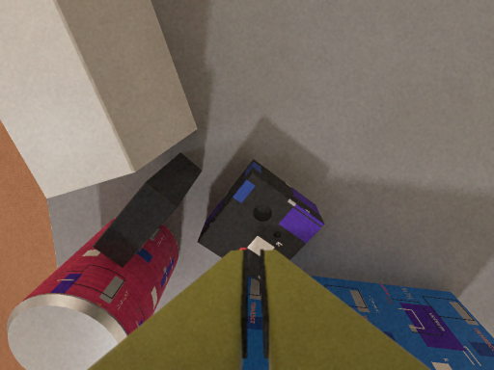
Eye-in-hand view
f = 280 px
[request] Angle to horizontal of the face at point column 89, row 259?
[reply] Around 90°.
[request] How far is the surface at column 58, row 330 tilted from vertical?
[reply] Around 90°.
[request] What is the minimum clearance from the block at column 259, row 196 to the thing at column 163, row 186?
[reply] Around 2.9 cm.
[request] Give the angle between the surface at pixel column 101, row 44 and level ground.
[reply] Around 90°.
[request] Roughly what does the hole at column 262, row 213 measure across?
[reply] Around 1.4 cm.
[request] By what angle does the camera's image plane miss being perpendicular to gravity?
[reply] Around 20°.
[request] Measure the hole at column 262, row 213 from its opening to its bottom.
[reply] Around 0.6 cm.
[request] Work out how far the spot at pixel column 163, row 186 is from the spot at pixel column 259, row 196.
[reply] Around 6.8 cm.
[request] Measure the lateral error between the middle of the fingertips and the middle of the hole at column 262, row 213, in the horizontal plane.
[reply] Around 3.1 cm.
